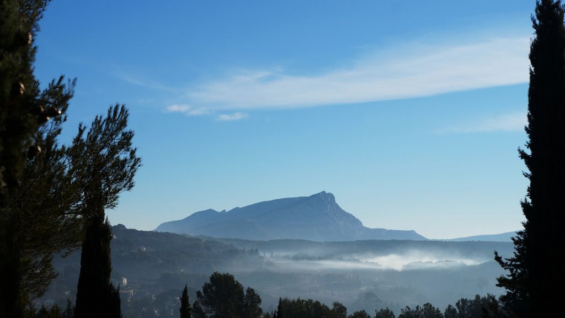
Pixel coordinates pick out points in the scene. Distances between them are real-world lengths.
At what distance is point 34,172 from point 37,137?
5.84ft

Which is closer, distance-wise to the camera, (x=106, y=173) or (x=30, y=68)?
(x=30, y=68)

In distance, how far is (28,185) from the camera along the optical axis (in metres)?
13.7

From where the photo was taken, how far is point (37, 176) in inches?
545

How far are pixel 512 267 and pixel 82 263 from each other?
16.8 m

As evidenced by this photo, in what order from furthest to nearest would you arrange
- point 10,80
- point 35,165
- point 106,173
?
point 106,173
point 35,165
point 10,80

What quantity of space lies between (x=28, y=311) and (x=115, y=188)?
189 inches

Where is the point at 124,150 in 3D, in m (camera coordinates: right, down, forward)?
(-5.60, -0.30, 17.70)

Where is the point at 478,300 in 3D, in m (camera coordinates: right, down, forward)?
(23.03, 16.60, 58.66)

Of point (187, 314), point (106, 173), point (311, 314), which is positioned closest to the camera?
point (106, 173)

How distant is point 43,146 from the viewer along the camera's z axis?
1303 centimetres

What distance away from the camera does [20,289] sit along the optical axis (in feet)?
49.6

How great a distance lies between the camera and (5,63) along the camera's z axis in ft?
19.7

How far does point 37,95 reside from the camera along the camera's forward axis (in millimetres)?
7148

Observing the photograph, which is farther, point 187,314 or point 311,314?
point 311,314

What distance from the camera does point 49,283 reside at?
18.2 metres

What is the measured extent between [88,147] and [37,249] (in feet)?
11.5

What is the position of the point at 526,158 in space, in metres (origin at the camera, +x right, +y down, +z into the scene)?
(7.77, -0.03, 15.85)

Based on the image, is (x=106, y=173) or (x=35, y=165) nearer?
(x=35, y=165)

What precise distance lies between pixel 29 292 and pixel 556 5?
67.3ft

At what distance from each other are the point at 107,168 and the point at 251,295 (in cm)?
5633

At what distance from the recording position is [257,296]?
232 ft

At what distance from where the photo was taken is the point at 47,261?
56.1 feet
